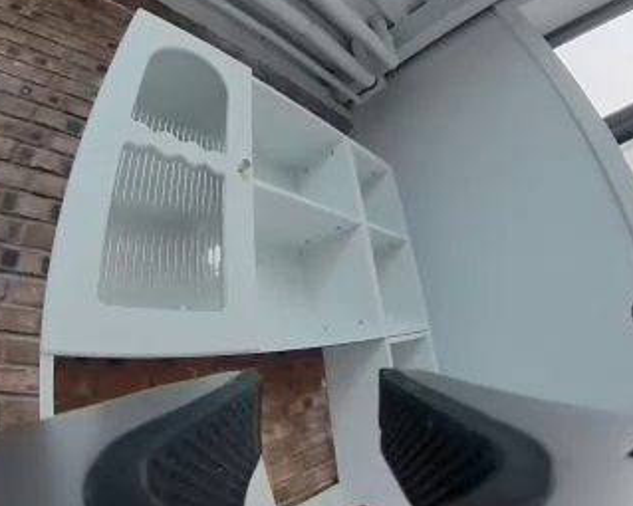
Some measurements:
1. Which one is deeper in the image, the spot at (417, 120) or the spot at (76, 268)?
The spot at (417, 120)
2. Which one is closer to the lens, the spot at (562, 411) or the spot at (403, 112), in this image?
The spot at (562, 411)
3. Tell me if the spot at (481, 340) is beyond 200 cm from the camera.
No
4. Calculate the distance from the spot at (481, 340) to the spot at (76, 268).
131 cm
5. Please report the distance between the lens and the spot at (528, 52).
109 cm
